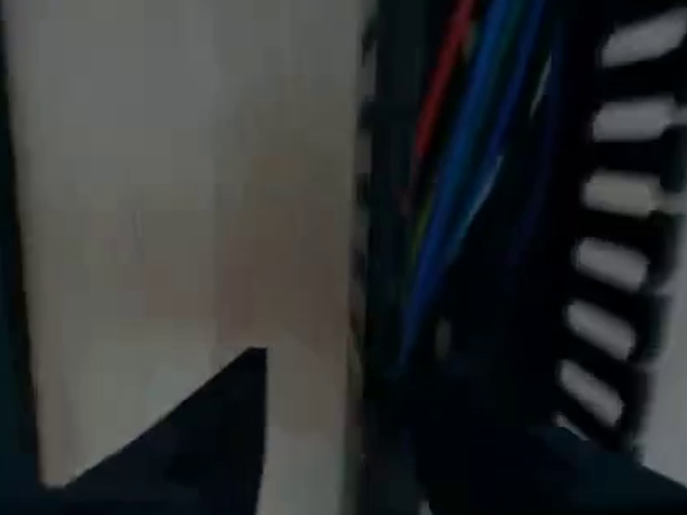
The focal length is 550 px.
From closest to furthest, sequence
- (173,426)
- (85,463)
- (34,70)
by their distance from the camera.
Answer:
(173,426)
(34,70)
(85,463)

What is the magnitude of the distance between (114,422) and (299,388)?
0.05 metres

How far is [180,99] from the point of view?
12.5 cm

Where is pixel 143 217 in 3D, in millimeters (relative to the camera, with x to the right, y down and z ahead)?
(-49, -10, 130)

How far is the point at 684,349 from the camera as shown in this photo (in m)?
0.15

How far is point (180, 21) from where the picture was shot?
12.1cm

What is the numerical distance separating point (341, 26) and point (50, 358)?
0.357 ft

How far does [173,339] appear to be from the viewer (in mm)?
137

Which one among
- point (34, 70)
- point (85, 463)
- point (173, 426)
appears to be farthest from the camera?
point (85, 463)

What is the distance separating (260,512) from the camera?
0.492ft

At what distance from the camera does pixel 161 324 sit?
136 millimetres

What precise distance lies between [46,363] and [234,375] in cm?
7.7

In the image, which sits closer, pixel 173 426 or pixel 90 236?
pixel 173 426

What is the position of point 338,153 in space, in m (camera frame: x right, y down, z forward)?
(-0.002, -0.025, 0.132)

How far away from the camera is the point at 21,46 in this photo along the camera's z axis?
11.8cm

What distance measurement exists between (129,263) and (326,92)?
0.06 metres

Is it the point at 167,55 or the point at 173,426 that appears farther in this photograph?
the point at 167,55

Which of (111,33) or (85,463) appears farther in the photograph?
(85,463)

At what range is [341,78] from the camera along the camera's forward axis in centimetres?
12.8

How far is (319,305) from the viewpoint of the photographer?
0.14m

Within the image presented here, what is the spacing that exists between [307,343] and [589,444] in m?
0.08

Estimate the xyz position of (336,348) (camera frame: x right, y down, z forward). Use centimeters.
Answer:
(-0.2, 2.3, 14.2)

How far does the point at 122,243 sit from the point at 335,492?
8.8 centimetres
